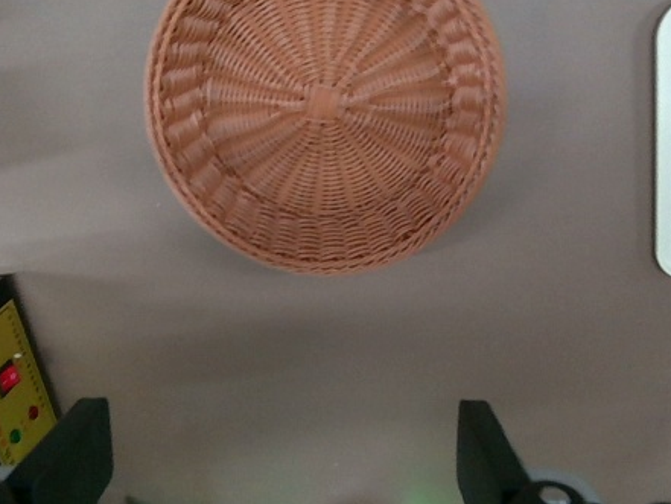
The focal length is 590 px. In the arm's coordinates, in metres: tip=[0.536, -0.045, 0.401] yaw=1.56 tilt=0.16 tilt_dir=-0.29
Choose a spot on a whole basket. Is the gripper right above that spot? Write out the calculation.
Whole basket: pixel (326, 92)
Spot straight below the gripper: (334, 143)
Error right in the picture ≈ -0.006 m
Error up in the picture ≈ 0.046 m
Picture right, in the arm's axes = (cos(yaw), sin(yaw)) = (cos(1.56), sin(1.56)) = (0.011, 1.000)
Picture up, in the arm's axes = (-sin(yaw), cos(yaw)) = (-1.000, 0.011)
Move = error right × picture right + error up × picture up = -0.006 × (0.011, 1.000) + 0.046 × (-1.000, 0.011) = (-0.046, -0.005) m
Goal = tip + move = (0.536, -0.045) + (-0.046, -0.005) = (0.490, -0.050) m
Length of the move = √((-0.046)² + (-0.005)²) = 0.046 m
Lined up (within 0.02 m)? 0.046 ≥ 0.02, so no
